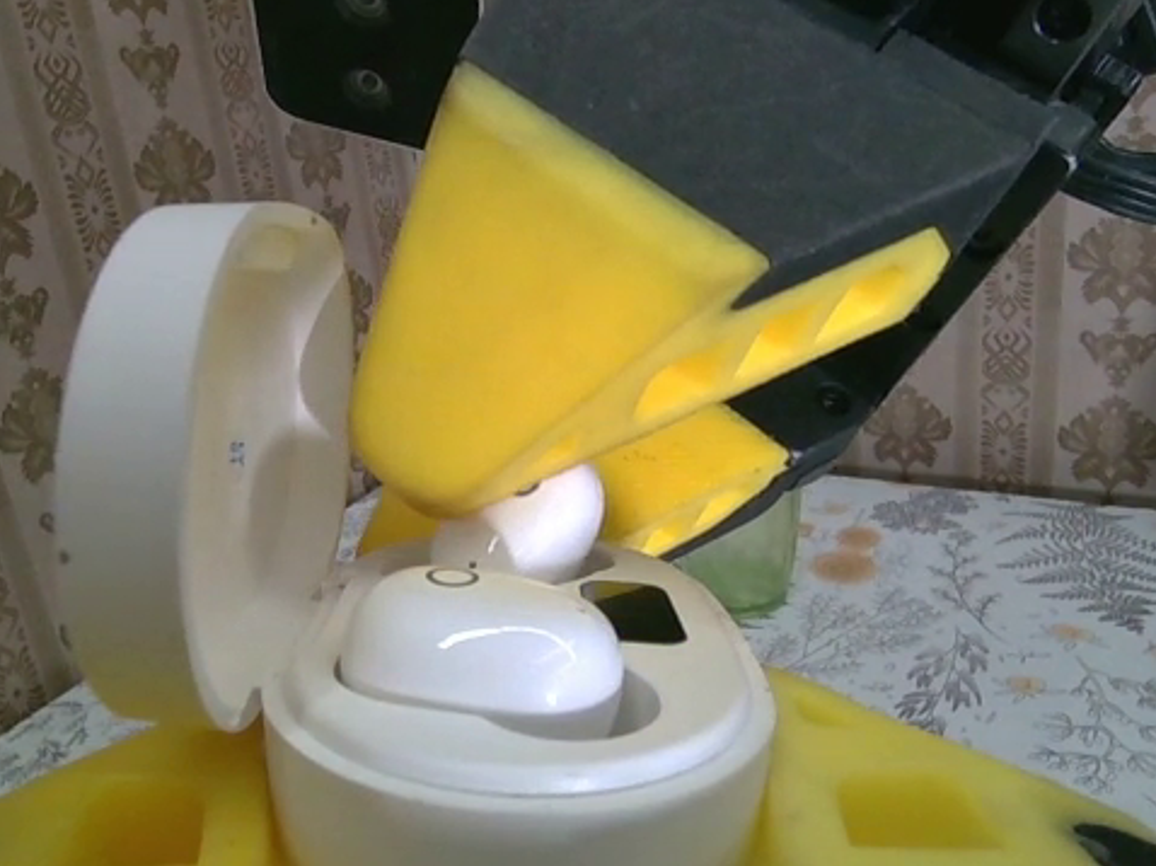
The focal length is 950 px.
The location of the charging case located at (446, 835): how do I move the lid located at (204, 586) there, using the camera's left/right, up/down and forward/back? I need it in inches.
0.7 inches to the right, 0.6 inches down and 0.3 inches back
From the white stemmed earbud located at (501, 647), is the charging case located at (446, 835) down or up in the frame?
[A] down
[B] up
A
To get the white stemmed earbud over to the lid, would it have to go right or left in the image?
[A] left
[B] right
A
